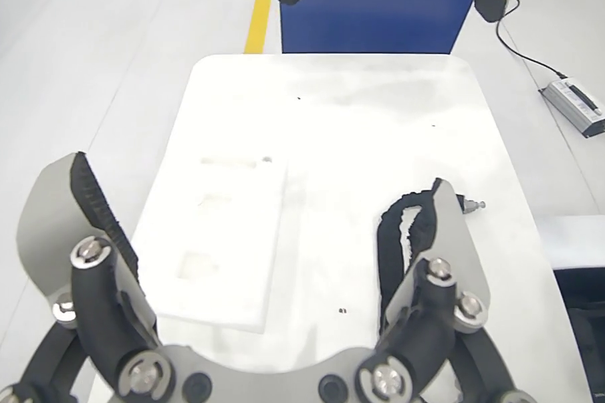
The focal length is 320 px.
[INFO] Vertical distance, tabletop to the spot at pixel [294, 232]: 0 centimeters
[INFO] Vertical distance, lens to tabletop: 46 centimeters
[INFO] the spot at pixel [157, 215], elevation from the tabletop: 4 centimeters
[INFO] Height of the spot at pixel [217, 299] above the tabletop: 4 centimeters
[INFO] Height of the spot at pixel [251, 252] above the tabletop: 4 centimeters
